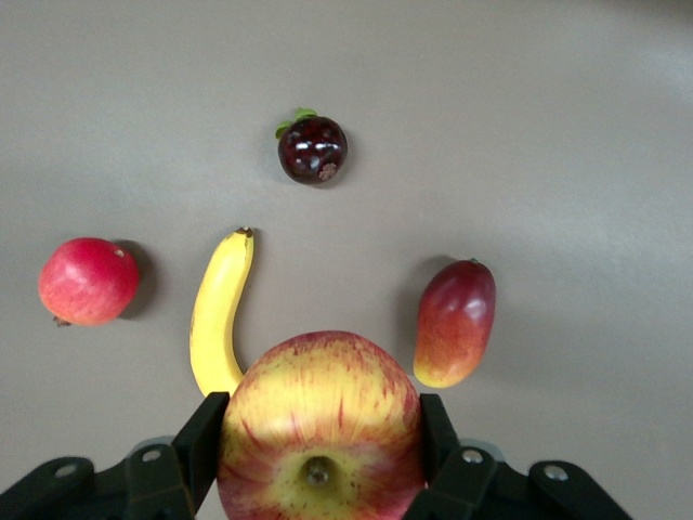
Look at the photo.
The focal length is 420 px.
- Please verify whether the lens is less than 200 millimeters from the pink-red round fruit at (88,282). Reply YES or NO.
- NO.
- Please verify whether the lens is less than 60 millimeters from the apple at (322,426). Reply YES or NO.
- NO.
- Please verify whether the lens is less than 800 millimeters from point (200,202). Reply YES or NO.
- YES.
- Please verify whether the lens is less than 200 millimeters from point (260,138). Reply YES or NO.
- NO.
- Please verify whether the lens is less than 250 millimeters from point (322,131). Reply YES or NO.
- NO.
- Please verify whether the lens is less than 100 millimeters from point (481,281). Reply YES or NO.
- NO.
